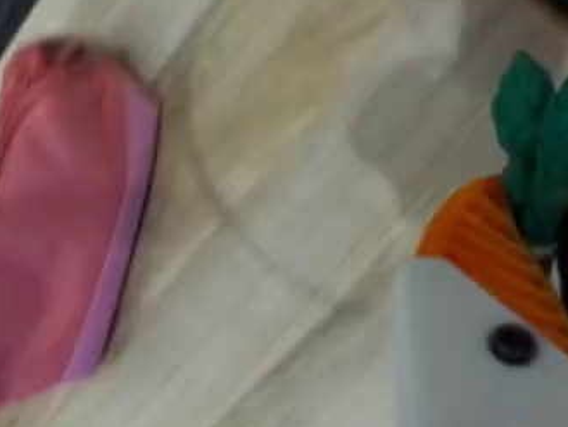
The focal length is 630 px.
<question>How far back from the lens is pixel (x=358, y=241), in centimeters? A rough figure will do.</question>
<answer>~40 centimeters</answer>
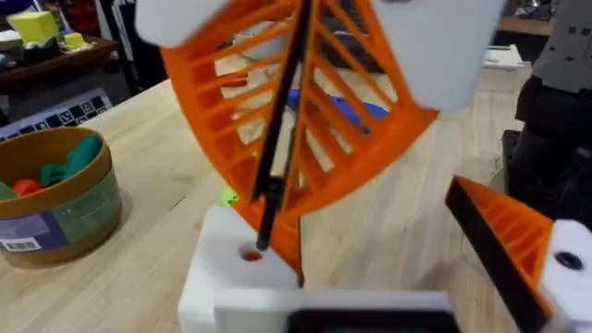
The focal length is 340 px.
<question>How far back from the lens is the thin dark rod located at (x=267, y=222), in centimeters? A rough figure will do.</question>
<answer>~14 centimeters</answer>
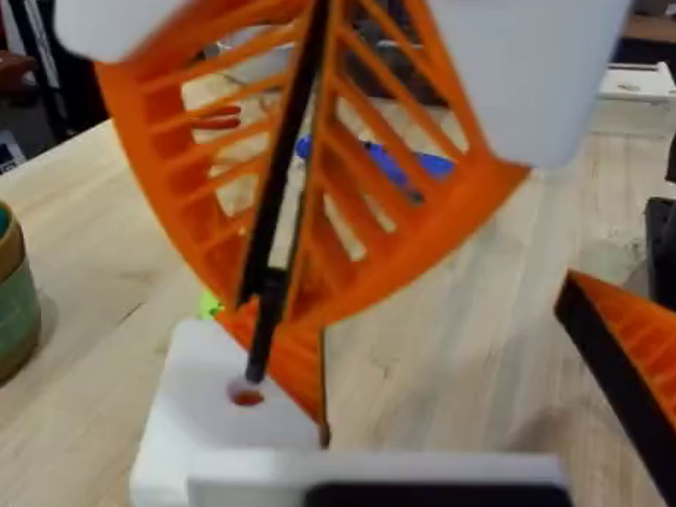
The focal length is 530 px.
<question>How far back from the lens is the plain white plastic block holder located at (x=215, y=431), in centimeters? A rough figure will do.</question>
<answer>~10 centimeters</answer>
